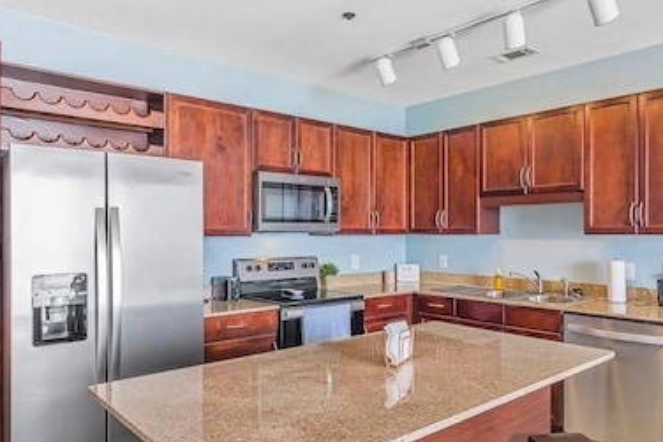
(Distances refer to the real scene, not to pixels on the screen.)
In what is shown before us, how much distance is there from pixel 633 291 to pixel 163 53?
11.9 ft

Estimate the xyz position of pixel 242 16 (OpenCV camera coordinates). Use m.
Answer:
(-0.51, -1.18, 3.11)

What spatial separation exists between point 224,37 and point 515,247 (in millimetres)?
2744

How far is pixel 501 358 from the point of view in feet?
6.49

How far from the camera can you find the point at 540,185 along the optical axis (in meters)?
3.79

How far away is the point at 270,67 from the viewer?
159 inches

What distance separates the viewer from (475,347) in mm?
2163

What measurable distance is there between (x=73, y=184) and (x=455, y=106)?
11.1 ft

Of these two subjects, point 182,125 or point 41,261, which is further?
point 182,125

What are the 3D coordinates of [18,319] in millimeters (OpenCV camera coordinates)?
(-1416, 451, 2370)

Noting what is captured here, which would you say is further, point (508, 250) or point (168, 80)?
point (508, 250)

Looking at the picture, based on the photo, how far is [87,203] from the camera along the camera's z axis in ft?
8.40

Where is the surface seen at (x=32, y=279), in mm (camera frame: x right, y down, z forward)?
(-1373, 272, 2414)

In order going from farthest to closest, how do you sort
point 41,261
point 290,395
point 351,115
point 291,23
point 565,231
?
point 351,115
point 565,231
point 291,23
point 41,261
point 290,395

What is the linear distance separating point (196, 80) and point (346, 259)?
1967 mm

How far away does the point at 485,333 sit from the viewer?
2460 millimetres

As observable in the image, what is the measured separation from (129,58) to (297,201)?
146 cm

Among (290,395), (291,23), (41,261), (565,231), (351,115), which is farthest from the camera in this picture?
(351,115)

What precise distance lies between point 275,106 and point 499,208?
2.03 meters

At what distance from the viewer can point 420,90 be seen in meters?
4.66

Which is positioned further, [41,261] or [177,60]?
[177,60]

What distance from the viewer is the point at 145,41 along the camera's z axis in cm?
351

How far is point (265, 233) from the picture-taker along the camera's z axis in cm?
404
